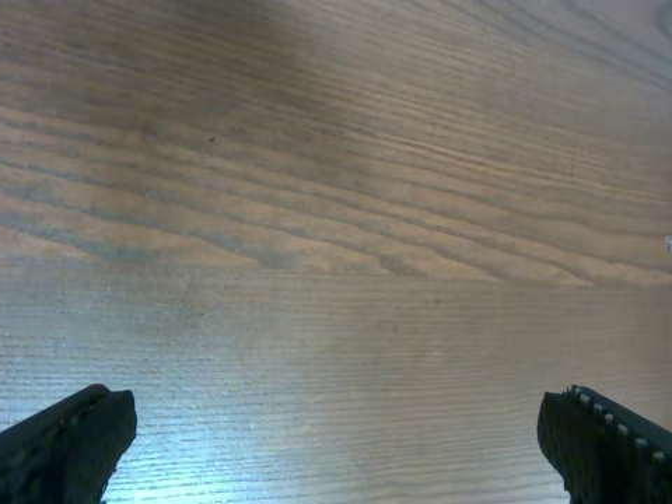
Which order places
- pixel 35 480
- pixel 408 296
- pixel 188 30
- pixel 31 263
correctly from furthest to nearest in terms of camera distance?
pixel 408 296 > pixel 188 30 > pixel 31 263 > pixel 35 480

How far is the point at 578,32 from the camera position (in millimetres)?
388

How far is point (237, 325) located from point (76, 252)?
0.09 m

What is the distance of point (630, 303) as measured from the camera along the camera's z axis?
0.41 metres

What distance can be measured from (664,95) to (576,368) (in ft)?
0.93

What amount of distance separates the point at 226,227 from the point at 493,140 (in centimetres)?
21.3

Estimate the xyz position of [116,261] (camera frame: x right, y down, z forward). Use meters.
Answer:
(-0.115, 0.005, 0.238)

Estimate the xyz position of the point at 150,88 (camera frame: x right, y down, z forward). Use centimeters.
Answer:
(-10.1, -8.9, 24.7)

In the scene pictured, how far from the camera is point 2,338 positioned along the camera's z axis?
21.7 cm

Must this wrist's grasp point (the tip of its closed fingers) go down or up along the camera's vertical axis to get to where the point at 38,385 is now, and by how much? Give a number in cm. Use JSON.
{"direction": "down", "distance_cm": 3.2}

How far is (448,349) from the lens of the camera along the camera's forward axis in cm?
32.2

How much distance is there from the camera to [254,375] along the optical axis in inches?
10.45

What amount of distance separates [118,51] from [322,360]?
0.21m

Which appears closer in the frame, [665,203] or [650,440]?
[650,440]

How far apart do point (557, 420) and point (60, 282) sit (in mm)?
229

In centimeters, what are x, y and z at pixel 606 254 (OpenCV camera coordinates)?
(23.7, 0.2, 39.5)

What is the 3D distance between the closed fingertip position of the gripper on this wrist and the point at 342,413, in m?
0.20

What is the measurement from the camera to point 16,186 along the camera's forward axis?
220mm

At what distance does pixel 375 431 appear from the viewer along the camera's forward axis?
0.30 meters

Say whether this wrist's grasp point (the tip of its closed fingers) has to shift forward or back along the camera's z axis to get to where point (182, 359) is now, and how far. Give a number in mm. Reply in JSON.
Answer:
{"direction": "forward", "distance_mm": 155}

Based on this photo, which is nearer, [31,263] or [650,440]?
[650,440]

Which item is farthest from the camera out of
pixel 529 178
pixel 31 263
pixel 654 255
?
pixel 654 255

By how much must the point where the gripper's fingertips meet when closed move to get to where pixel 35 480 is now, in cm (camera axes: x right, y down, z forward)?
(-4.3, -0.1, -3.0)

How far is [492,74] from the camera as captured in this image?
0.35 m

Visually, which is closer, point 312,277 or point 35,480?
point 35,480

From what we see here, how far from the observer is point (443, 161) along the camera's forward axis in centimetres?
32.5
